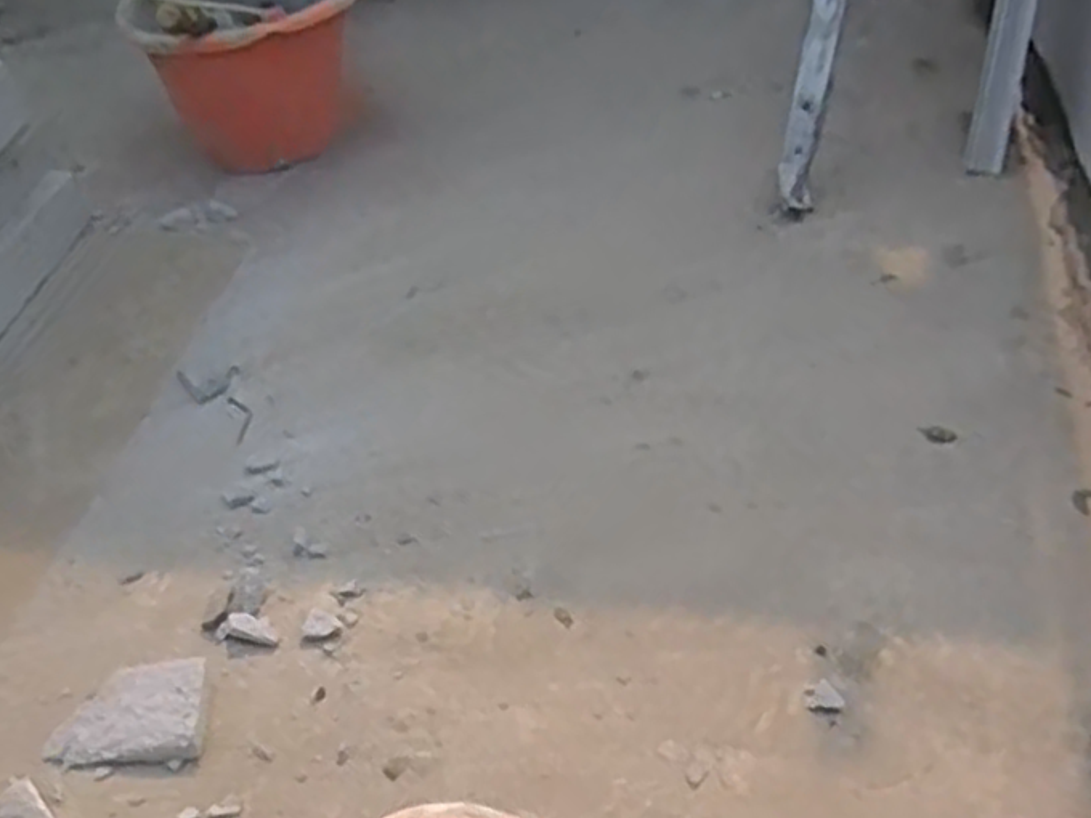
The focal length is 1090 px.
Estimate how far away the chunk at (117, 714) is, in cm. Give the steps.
Opposite edges: (46, 744), (204, 736)
Actual size ≈ 12.3 cm
Size in pixels = √((204 − 46)² + (744 − 736)²) = 158 px
Depth = focal length × actual size / size in pixels = 1090 × 12.3 / 158 = 84.9 cm
